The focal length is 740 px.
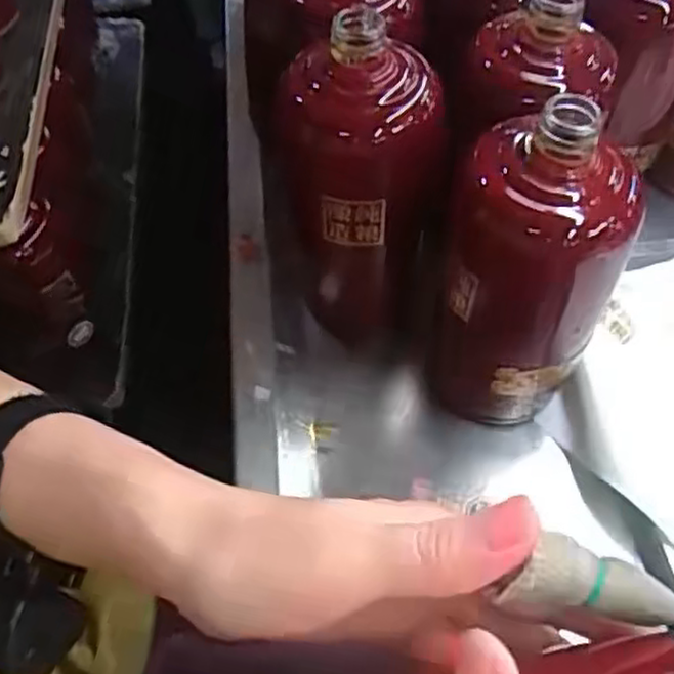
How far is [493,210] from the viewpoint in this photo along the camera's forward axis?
1.035ft

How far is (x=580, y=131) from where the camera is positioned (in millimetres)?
283

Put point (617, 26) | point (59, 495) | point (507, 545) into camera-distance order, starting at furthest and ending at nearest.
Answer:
point (617, 26)
point (59, 495)
point (507, 545)

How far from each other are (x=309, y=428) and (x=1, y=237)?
0.233 m

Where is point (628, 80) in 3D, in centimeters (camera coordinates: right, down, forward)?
(19.4, -17.0, 47.2)

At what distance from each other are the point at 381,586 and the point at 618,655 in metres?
0.092

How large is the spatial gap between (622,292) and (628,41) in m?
0.157

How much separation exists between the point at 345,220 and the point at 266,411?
0.424ft

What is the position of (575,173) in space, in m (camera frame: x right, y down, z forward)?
(0.098, -0.067, 0.295)

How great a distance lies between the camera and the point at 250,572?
0.733 ft

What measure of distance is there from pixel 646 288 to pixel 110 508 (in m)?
0.350

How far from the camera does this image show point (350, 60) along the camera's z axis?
0.325 meters

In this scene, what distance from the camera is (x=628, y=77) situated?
47.0 cm

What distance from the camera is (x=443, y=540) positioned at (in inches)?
8.31

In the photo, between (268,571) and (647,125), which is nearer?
(268,571)

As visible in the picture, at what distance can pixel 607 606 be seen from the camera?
10.13 inches

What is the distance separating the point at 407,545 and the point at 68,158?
57.1 centimetres

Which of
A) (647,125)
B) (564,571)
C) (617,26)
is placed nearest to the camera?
(564,571)

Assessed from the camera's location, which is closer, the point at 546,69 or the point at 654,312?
the point at 546,69

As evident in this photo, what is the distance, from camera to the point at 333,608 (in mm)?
218

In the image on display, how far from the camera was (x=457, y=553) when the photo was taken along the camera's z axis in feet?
0.684

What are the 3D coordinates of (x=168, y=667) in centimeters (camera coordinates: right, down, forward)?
(-6.8, 13.3, 32.0)

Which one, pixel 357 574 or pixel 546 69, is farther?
pixel 546 69
